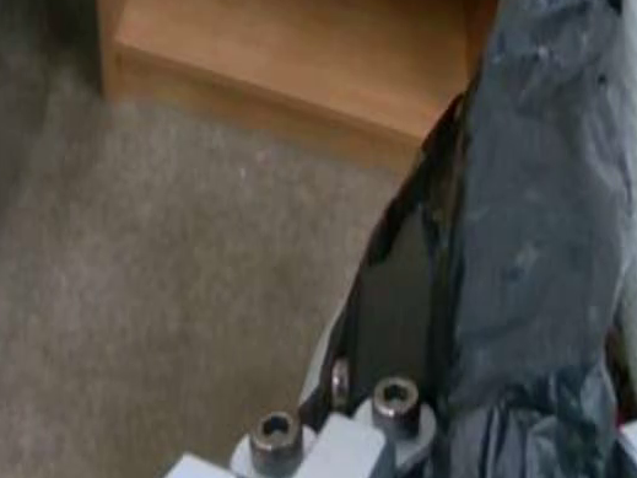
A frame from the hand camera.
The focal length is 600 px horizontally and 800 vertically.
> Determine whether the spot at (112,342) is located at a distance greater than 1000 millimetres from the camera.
No
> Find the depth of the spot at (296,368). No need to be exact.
576 millimetres
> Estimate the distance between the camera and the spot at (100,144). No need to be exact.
621 millimetres
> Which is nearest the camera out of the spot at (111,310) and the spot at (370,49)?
The spot at (111,310)
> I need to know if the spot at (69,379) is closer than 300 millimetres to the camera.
No
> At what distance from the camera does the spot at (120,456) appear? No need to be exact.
515 millimetres
